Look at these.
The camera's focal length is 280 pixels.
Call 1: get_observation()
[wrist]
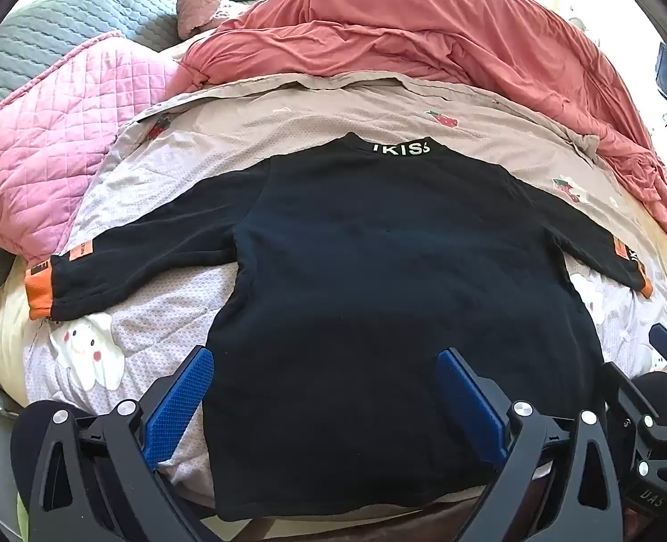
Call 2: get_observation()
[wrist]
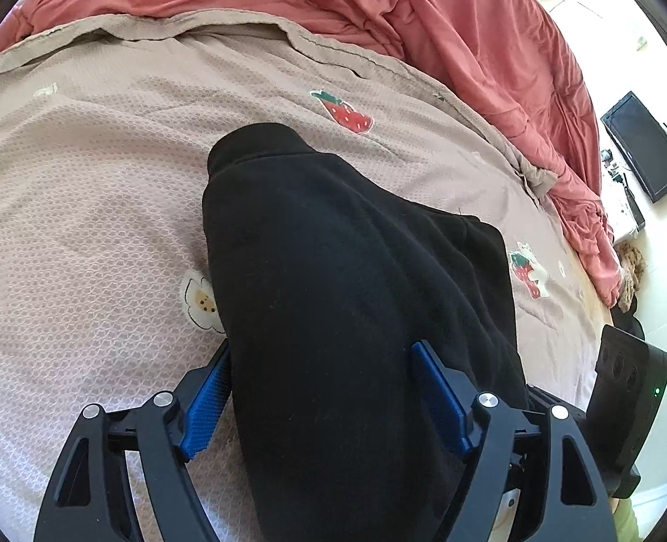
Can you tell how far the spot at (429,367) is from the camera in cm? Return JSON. {"value_cm": 9.5}
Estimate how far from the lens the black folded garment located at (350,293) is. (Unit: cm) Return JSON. {"value_cm": 10.5}
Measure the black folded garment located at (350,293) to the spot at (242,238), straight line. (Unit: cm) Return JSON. {"value_cm": 4.9}
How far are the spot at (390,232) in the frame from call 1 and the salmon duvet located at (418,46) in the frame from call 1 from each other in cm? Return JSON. {"value_cm": 56.8}
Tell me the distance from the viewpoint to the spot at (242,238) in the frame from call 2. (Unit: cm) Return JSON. {"value_cm": 10.6}
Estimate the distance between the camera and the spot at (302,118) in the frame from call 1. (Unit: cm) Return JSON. {"value_cm": 40.5}
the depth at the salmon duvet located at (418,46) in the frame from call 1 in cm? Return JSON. {"value_cm": 48.6}
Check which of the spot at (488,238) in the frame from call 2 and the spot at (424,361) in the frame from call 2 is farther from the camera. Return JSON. {"value": "spot at (488,238) in the frame from call 2"}
